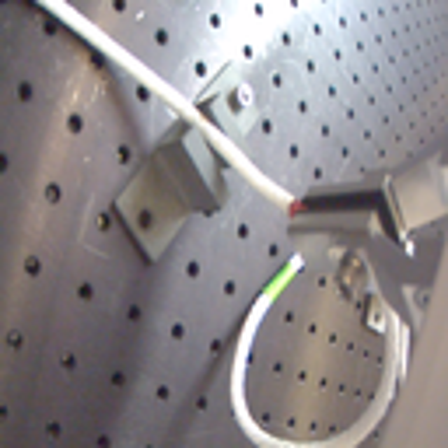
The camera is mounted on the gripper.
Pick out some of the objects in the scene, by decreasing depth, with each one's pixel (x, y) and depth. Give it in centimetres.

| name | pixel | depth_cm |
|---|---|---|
| gray metal bracket | [372, 306] | 27.2 |
| gray metal bracket | [180, 180] | 16.3 |

